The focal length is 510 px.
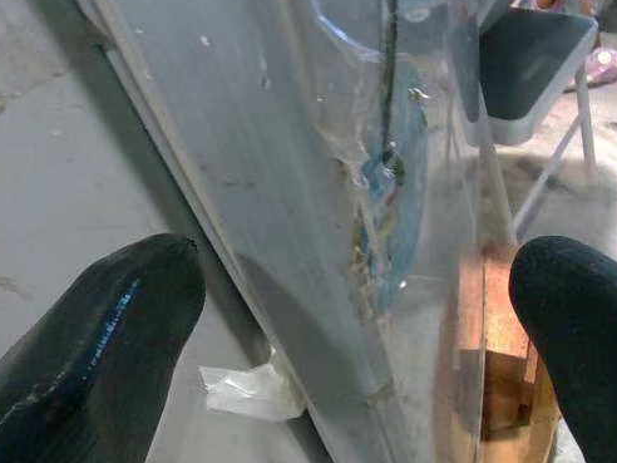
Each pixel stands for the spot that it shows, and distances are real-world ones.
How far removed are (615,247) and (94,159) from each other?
3.354ft

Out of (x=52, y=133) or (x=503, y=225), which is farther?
(x=503, y=225)

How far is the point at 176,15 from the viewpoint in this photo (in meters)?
0.087

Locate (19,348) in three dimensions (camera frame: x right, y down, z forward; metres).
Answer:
(-0.037, 0.015, 0.066)

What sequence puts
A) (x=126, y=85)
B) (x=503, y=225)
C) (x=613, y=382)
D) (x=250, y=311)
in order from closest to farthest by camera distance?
(x=613, y=382), (x=126, y=85), (x=250, y=311), (x=503, y=225)

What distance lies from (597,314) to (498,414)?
807mm

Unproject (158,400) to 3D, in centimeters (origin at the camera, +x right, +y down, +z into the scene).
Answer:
(-2.5, 2.9, 8.8)

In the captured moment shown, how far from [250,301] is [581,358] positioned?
0.077 metres

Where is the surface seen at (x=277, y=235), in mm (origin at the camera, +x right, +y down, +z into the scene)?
(-7, 1, 113)

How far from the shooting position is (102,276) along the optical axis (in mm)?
78

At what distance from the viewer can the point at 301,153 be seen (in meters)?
0.102

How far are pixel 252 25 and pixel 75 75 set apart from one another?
37mm

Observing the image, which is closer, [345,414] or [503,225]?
[345,414]

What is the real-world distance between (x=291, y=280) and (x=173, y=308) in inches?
1.34

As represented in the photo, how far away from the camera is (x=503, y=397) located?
29.80 inches

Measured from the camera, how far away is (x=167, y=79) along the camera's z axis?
3.66 inches

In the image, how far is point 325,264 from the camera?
0.386 feet

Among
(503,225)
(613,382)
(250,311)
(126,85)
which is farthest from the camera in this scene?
(503,225)

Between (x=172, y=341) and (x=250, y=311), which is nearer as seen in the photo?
(x=172, y=341)

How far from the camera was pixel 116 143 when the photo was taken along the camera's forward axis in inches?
4.19

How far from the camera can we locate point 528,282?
0.096m

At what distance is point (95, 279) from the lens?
0.254 feet

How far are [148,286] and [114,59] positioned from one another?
0.143 ft
